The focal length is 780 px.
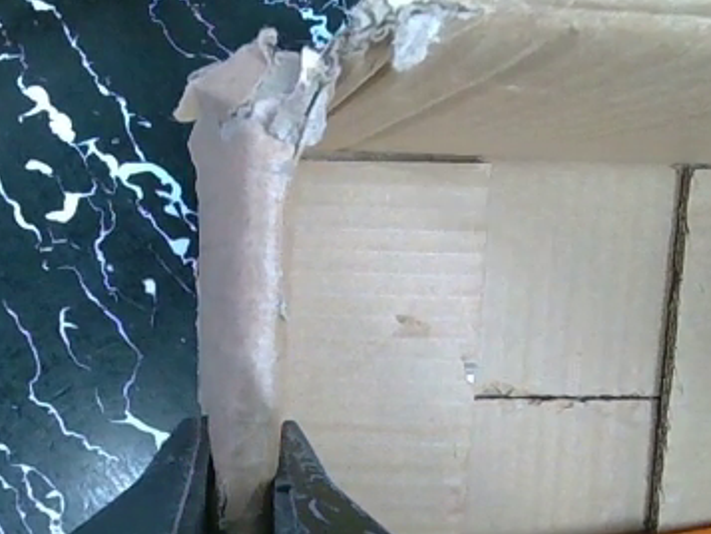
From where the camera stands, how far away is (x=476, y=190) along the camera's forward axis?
292 millimetres

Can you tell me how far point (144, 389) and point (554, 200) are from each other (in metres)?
0.176

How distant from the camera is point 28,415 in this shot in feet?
0.997

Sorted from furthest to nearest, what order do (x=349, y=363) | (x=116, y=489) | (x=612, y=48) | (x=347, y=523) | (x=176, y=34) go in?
(x=176, y=34), (x=116, y=489), (x=349, y=363), (x=612, y=48), (x=347, y=523)

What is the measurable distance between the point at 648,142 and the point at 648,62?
0.116 m

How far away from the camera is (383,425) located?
0.291 metres

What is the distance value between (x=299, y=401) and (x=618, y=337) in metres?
0.124

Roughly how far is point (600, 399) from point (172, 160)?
0.196 meters

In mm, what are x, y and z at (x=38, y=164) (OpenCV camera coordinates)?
(-132, -43, 314)

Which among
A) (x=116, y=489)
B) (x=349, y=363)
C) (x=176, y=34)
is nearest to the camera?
(x=349, y=363)

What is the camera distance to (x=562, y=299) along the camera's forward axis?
304 mm

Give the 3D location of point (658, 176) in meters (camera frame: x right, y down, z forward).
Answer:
(0.110, -0.033, 0.307)

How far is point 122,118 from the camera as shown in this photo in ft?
1.055

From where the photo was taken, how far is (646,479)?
12.43 inches

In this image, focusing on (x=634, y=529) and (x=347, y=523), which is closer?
(x=347, y=523)

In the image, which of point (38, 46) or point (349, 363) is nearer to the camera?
point (349, 363)

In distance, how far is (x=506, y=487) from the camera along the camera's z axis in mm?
304

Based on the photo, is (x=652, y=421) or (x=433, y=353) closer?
(x=433, y=353)

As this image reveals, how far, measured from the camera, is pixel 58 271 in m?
0.311

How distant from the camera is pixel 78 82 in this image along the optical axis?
320 millimetres

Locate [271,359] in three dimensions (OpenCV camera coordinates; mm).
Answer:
(-12, 13, 106)

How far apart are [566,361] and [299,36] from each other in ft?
0.561

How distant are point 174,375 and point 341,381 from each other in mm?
75
